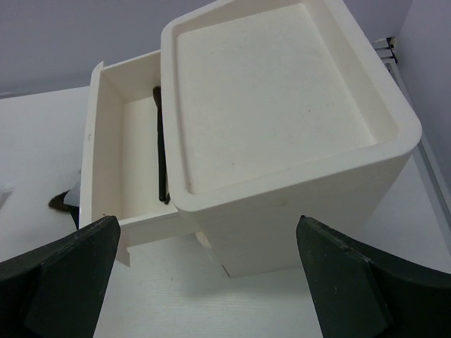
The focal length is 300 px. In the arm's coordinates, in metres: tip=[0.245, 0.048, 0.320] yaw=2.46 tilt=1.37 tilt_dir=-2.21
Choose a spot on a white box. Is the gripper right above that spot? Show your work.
White box: pixel (292, 204)
Going straight down, the gripper lands at: (252, 303)
Gap right in the picture ~ 0.053 m
Gap up in the picture ~ 0.049 m
Picture right, in the arm's axes = (cos(yaw), sin(yaw)) = (cos(2.46), sin(2.46)) = (-0.777, 0.630)
Picture up, in the arm's axes = (-sin(yaw), cos(yaw)) = (-0.630, -0.777)
Move = gap right * picture right + gap up * picture up = 0.053 * (-0.777, 0.630) + 0.049 * (-0.630, -0.777) = (-0.072, -0.005) m
Goal = tip + move = (0.245, 0.048) + (-0.072, -0.005) = (0.173, 0.043) m
Length of the move = sqrt((-0.072)**2 + (-0.005)**2) = 0.072 m
Lined up (within 0.02 m)? 0.072 >= 0.02, so no
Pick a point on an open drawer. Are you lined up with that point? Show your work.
Open drawer: pixel (106, 151)
Going straight down, the gripper lands at: (252, 303)
Gap right in the picture ~ -0.146 m
Gap up in the picture ~ 0.148 m
Picture right, in the arm's axes = (cos(yaw), sin(yaw)) = (cos(2.46), sin(2.46)) = (-0.777, 0.630)
Picture up, in the arm's axes = (-sin(yaw), cos(yaw)) = (-0.630, -0.777)
Move = gap right * picture right + gap up * picture up = -0.146 * (-0.777, 0.630) + 0.148 * (-0.630, -0.777) = (0.020, -0.207) m
Goal = tip + move = (0.245, 0.048) + (0.020, -0.207) = (0.265, -0.159) m
Length of the move = sqrt(0.020**2 + (-0.207)**2) = 0.208 m
Lined up (within 0.02 m)? 0.208 >= 0.02, so no
